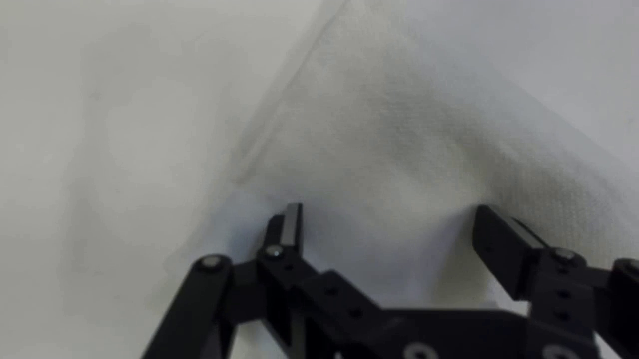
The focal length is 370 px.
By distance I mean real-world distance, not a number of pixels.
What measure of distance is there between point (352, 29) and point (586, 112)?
106 mm

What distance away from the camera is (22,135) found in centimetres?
18.1

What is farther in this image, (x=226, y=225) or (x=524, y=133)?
(x=226, y=225)

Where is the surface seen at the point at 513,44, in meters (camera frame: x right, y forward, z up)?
(0.082, 0.155, 0.058)

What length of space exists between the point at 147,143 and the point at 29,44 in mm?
72

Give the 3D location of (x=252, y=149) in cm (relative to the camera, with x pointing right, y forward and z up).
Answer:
(-3.2, 17.2, 1.5)

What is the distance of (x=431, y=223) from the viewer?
0.161 meters

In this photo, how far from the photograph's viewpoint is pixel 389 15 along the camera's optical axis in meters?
0.158

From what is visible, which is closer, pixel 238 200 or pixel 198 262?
pixel 198 262

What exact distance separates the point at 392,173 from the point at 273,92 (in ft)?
0.213

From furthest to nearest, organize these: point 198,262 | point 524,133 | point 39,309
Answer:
point 39,309 → point 524,133 → point 198,262

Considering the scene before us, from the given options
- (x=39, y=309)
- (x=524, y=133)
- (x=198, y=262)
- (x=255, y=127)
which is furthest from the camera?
(x=39, y=309)

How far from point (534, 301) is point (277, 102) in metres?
0.124

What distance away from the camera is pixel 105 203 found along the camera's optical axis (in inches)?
7.20

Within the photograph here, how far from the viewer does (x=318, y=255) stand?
0.169m

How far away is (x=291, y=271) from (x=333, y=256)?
61mm

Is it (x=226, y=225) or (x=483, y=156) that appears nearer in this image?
(x=483, y=156)

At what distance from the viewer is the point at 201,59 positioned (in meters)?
0.169

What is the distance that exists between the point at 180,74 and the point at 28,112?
8.0 centimetres

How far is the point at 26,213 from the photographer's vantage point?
0.187 metres

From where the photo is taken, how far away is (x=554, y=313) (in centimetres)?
8.8

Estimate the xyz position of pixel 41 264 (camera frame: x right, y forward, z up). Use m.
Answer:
(-0.145, 0.191, -0.044)

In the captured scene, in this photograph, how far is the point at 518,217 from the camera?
0.157 metres
